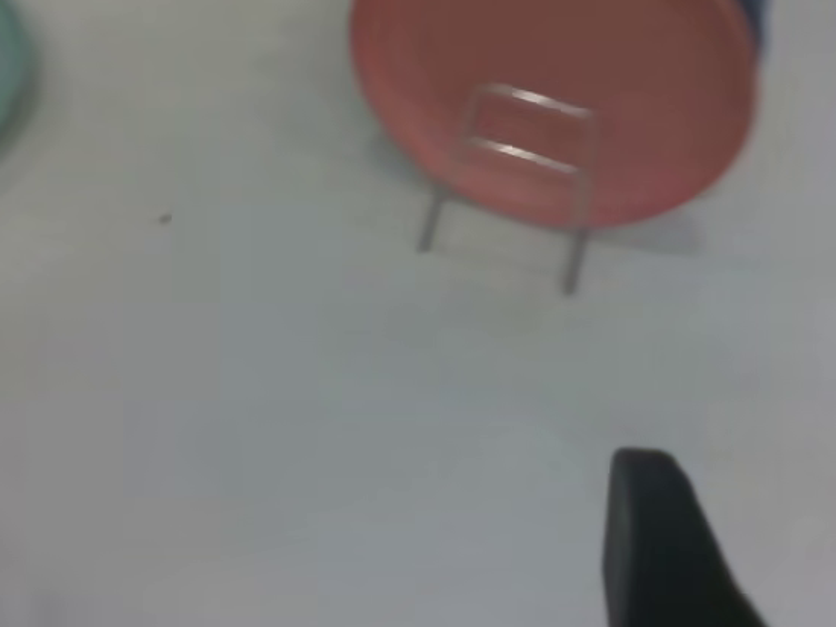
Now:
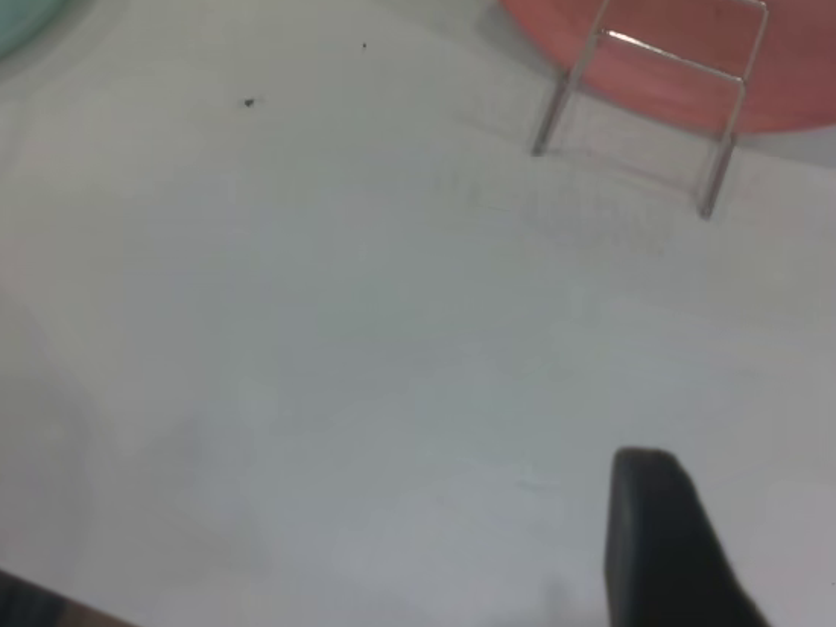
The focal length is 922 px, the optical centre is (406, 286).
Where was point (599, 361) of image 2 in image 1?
[490, 424]
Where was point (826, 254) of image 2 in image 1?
[670, 322]
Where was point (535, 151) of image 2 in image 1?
[421, 249]
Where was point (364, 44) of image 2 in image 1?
[265, 170]
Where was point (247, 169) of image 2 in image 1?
[164, 279]
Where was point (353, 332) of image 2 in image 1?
[268, 415]
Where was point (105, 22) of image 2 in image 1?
[28, 160]
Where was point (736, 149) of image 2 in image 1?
[588, 241]
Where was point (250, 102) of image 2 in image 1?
[163, 220]
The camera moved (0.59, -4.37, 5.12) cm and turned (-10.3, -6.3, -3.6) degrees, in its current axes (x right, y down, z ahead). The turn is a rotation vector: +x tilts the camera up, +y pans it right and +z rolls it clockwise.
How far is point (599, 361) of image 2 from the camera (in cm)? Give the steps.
Match in image 1: (490, 424)
Lens distortion: small
Corrected for the turn = (490, 424) rotated by (10.3, 6.3, 3.6) degrees = (589, 266)
Parallax in y = 266 - 361 = -95 px
Pixels from centre = 266 - 286 = -20 px
Depth = (focal length · move down - pixels from centre · move ahead) / parallax = (922 · (-4.37) - (-20) · 5.12) / (-95) = (-4029.14 - (-102.4)) / (-95) = -3926.74 / (-95) = 41.3 cm
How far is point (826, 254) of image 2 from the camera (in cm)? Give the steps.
Match in image 1: (670, 322)
Lens distortion: small
Corrected for the turn = (670, 322) rotated by (10.3, 6.3, 3.6) degrees = (789, 174)
Parallax in y = 174 - 254 = -80 px
Pixels from centre = 174 - 286 = -112 px
Depth = (focal length · move down - pixels from centre · move ahead) / parallax = (922 · (-4.37) - (-112) · 5.12) / (-80) = (-4029.14 - (-573.44)) / (-80) = -3455.7 / (-80) = 43.2 cm
